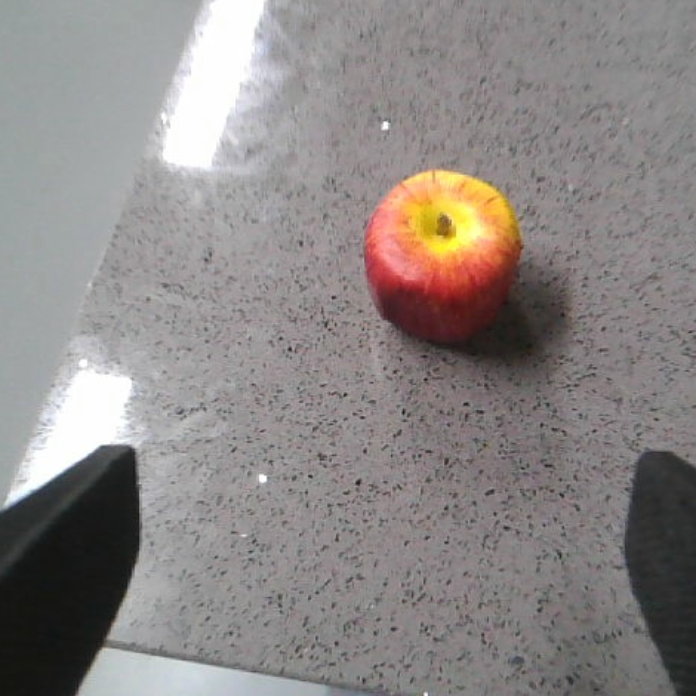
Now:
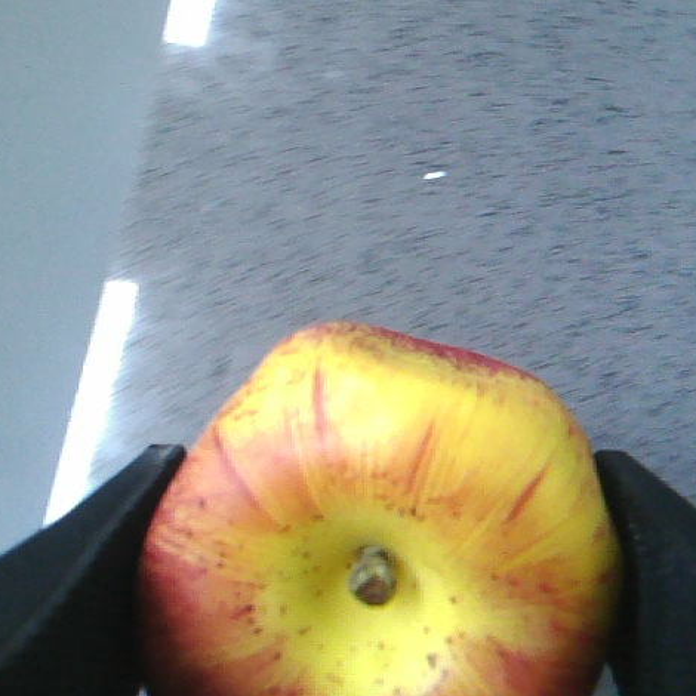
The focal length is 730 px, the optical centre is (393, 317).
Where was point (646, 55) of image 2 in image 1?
[550, 50]
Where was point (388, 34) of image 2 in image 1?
[356, 35]
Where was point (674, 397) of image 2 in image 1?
[563, 275]
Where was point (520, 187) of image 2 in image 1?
[451, 134]
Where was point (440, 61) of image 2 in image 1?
[394, 53]
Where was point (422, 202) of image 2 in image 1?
[375, 143]
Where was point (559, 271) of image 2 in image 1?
hidden
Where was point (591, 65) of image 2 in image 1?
[508, 57]
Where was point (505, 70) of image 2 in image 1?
[443, 59]
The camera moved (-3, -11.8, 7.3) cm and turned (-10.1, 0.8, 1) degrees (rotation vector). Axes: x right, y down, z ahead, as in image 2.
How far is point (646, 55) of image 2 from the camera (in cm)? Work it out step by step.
In image 1: (550, 50)
Lens distortion: small
With the camera's turn undone = (550, 50) rotated by (10.1, -0.8, -1) degrees = (546, -110)
Shift in y = -110 - 55 = -165 px
Pixels from centre = -110 - 317 = -427 px
Depth = (focal length × move down - pixels from centre × move ahead) / shift = (730 × (-11.8) - (-427) × 7.3) / (-165) = (-8614 - (-3117.1)) / (-165) = -5496.9 / (-165) = 33.3 cm
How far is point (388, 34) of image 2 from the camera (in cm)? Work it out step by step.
In image 1: (356, 35)
Lens distortion: small
With the camera's turn undone = (356, 35) rotated by (10.1, -0.8, -1) degrees = (335, -125)
Shift in y = -125 - 34 = -159 px
Pixels from centre = -125 - 317 = -442 px
Depth = (focal length × move down - pixels from centre × move ahead) / shift = (730 × (-11.8) - (-442) × 7.3) / (-159) = (-8614 - (-3226.6)) / (-159) = -5387.4 / (-159) = 33.9 cm
